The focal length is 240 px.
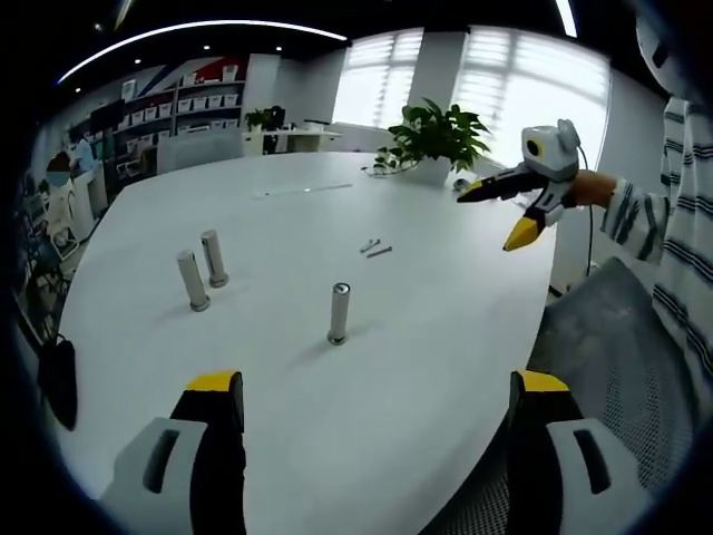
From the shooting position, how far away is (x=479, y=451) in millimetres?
139

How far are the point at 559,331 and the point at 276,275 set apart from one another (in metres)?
0.411

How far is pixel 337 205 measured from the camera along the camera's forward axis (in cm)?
49.8

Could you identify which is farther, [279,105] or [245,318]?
[279,105]

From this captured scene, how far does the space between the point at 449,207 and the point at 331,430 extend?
0.657 meters

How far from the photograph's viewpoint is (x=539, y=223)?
0.213 metres

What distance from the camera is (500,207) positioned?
89.1 centimetres

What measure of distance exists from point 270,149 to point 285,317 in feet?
12.922

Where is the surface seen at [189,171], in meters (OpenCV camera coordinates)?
(-0.703, -0.392, 0.647)

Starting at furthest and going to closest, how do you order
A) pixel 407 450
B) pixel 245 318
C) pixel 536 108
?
pixel 536 108 > pixel 245 318 > pixel 407 450

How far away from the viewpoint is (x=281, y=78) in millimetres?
3427

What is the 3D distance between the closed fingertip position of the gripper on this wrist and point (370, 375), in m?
0.084

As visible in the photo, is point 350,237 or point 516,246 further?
point 350,237

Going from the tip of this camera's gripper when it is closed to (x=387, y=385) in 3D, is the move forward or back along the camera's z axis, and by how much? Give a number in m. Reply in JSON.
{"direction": "forward", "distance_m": 0.072}

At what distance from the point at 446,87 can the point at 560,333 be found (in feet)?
9.506

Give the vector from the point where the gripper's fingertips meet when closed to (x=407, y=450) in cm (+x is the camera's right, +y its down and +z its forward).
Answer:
(2.3, 7.6, 2.4)

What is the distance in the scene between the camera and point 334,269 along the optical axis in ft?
1.015

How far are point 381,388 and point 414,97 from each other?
125.75 inches

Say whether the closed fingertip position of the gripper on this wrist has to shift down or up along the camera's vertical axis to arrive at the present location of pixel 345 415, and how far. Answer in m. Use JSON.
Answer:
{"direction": "down", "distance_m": 0.052}

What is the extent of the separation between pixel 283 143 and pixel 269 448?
4.550 m

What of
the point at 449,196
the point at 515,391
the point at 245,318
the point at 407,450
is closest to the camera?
the point at 515,391

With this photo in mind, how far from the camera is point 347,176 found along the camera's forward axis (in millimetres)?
737

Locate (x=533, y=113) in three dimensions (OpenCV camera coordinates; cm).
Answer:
(160.4, -158.6, 152.7)

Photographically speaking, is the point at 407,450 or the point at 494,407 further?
the point at 494,407

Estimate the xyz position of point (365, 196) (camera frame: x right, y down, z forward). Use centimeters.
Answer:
(-1.5, -19.5, 58.8)

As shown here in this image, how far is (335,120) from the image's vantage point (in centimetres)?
351.7

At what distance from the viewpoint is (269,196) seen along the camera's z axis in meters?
0.491
